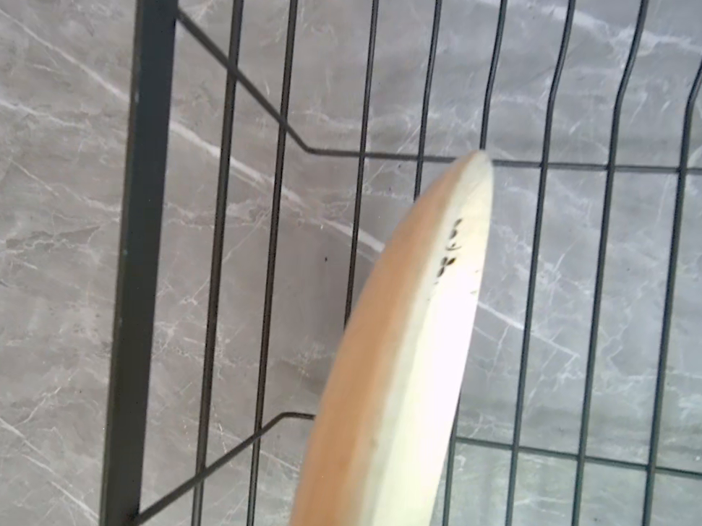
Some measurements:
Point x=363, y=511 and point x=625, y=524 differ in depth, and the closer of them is point x=363, y=511.
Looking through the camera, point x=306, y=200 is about 25.6 cm away.
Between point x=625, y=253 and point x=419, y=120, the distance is 11.0 cm.
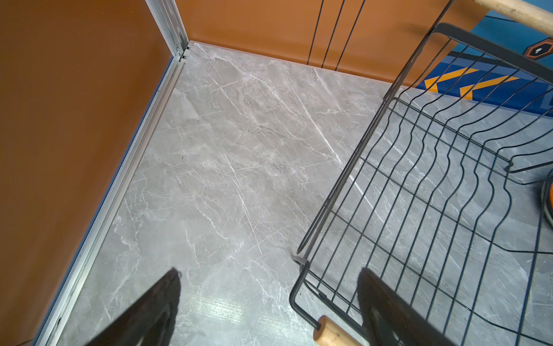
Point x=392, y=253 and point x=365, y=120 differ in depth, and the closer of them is point x=392, y=253.
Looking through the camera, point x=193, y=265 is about 32.9 cm away.
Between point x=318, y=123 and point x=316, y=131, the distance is 1.9 cm.
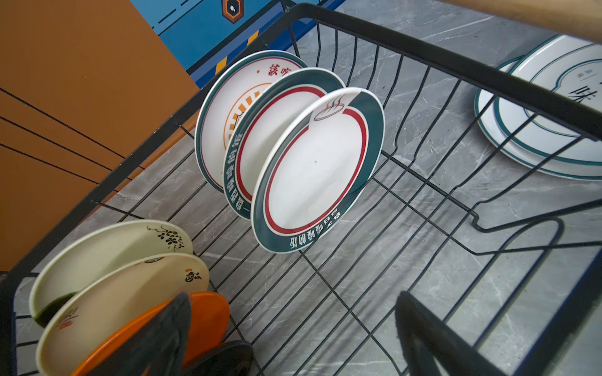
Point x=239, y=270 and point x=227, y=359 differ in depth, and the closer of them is point x=227, y=359.
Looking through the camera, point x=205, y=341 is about 24.4 cm away.
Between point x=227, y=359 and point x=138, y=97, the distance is 41.4 cm.
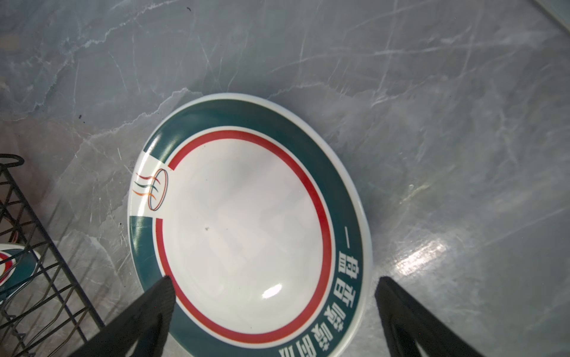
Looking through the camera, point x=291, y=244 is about 13.9 cm away.
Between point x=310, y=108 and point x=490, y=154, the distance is 10.5 cm.
